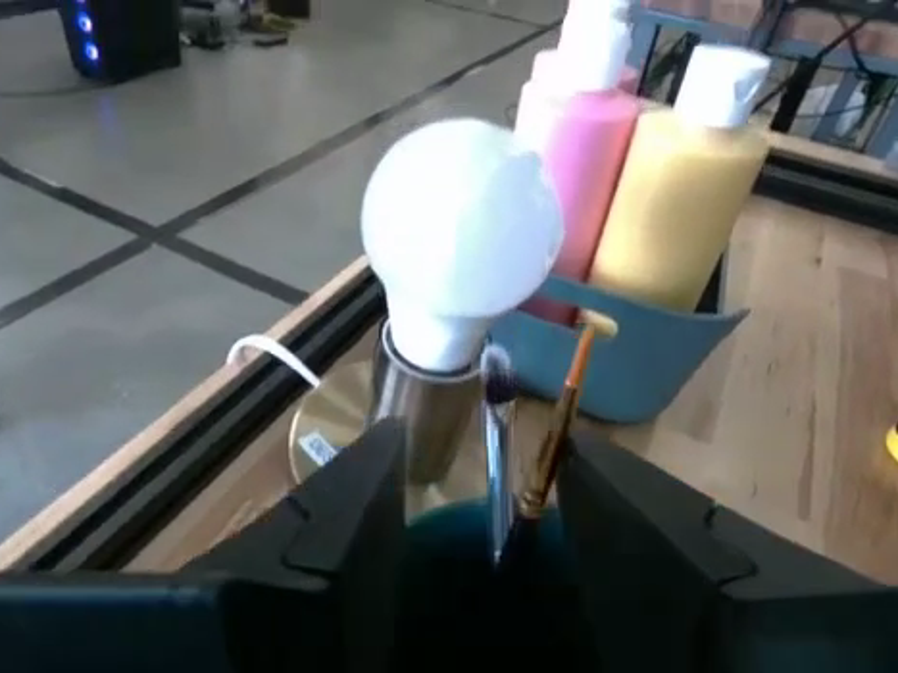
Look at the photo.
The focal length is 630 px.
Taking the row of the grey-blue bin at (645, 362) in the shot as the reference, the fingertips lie below it.
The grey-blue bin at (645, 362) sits 18 cm from the gripper's fingertips.
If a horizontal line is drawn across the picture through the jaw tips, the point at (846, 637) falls below it.
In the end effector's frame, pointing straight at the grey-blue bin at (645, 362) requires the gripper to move down.
